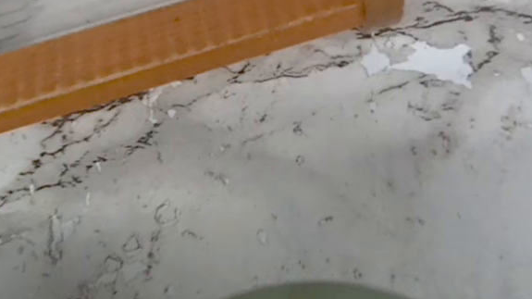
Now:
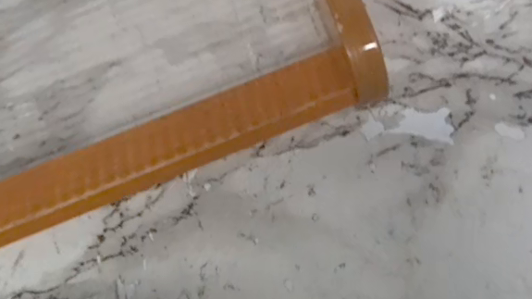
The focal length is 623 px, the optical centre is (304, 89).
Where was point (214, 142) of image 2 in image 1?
[184, 54]
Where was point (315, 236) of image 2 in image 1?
[299, 182]
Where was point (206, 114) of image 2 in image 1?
[177, 21]
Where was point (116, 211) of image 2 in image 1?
[57, 132]
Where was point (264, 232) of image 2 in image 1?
[237, 172]
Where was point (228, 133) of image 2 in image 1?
[203, 45]
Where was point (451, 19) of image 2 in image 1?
out of view
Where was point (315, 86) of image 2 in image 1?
out of view
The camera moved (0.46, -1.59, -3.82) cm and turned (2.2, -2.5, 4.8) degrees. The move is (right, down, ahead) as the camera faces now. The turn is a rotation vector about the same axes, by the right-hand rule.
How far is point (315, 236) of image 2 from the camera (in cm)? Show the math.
Match in image 1: (299, 182)
Lens distortion: small, but non-square pixels can throw off triangulation
Depth ≈ 21.3 cm
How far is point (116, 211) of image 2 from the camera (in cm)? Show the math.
Match in image 1: (57, 132)
Lens distortion: small, but non-square pixels can throw off triangulation
Depth ≈ 22.4 cm
